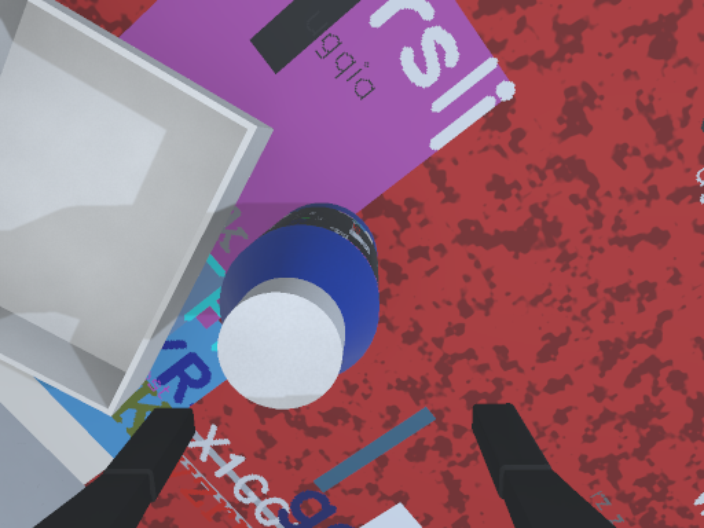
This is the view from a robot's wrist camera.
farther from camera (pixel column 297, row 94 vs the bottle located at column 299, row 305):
pixel column 297, row 94
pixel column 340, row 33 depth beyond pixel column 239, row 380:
7.4 centimetres
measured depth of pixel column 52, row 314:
22.2 centimetres
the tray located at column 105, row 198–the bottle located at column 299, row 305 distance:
13.9 centimetres
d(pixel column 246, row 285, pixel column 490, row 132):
12.4 centimetres
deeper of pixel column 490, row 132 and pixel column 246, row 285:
pixel column 490, row 132
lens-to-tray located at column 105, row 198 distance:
20.8 centimetres
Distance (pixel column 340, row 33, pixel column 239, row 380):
14.2 centimetres
